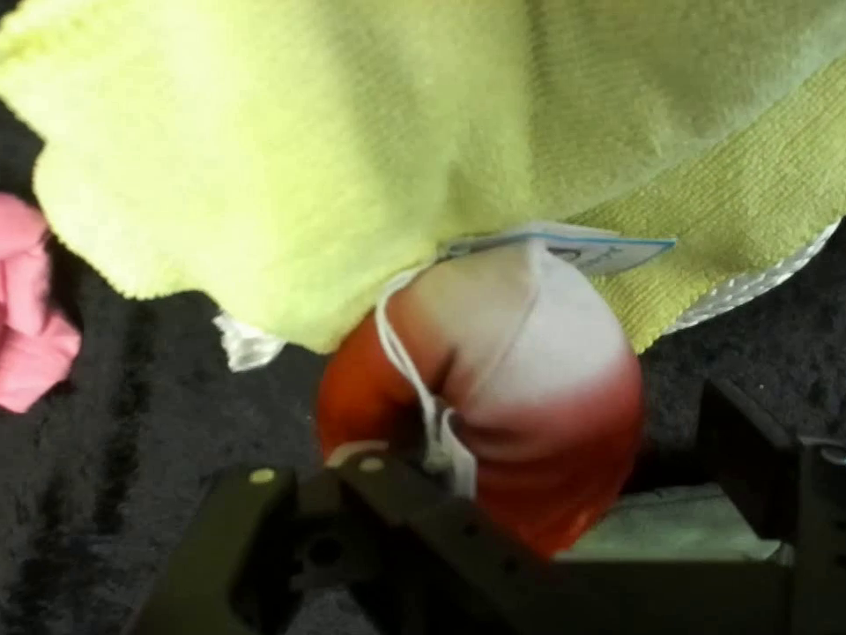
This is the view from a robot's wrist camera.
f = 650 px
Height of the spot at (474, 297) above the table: 6.7 cm
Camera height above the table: 18.8 cm
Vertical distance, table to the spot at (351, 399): 7.1 cm
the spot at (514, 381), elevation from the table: 7.5 cm
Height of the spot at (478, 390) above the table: 7.6 cm
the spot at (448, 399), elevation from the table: 7.6 cm
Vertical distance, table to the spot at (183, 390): 0.0 cm
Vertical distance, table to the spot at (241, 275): 7.5 cm
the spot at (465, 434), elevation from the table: 7.9 cm
